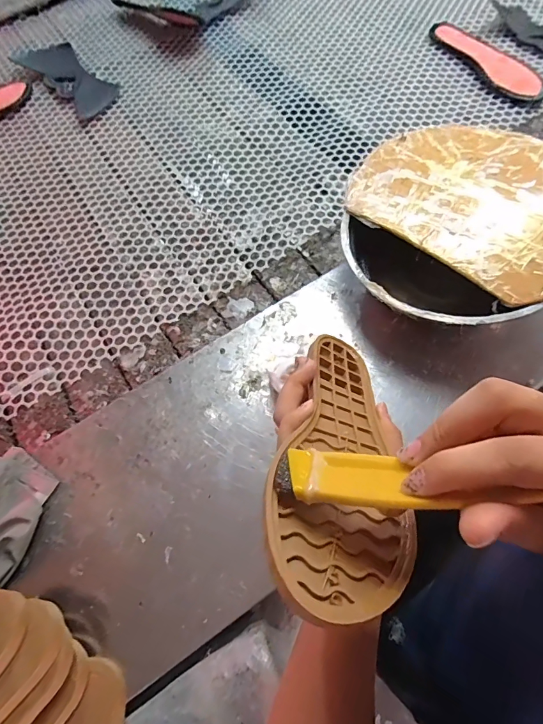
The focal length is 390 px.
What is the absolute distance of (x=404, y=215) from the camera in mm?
394

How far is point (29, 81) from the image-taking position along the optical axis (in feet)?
2.286

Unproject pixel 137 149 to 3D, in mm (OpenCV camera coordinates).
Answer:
(-204, -322, 619)

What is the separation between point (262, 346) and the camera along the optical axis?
0.422 m

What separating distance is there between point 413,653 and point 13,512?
1.373 ft

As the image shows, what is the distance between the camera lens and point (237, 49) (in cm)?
71.0

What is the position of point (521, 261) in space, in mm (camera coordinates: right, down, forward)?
(225, -89, 350)

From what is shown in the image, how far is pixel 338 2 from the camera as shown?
743 millimetres

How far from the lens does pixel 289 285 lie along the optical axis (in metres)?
0.485

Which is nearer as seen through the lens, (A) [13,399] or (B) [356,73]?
(A) [13,399]

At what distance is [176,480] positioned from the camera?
1.186 ft

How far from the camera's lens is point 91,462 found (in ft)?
1.237

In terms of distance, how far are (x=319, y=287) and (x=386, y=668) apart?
434mm

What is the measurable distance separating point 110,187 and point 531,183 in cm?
53.4

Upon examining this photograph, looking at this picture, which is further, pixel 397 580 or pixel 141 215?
pixel 141 215

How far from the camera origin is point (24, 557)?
0.338 metres

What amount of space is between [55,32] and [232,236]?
0.596m

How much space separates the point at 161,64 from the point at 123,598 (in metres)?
0.805

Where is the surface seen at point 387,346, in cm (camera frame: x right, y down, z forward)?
(12.1, -1.6, 40.5)

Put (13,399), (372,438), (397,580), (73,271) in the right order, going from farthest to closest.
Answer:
(73,271), (13,399), (372,438), (397,580)

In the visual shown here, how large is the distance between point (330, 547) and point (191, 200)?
1.663 ft

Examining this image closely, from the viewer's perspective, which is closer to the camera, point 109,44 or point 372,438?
point 372,438

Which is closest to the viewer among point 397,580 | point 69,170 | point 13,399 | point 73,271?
point 397,580
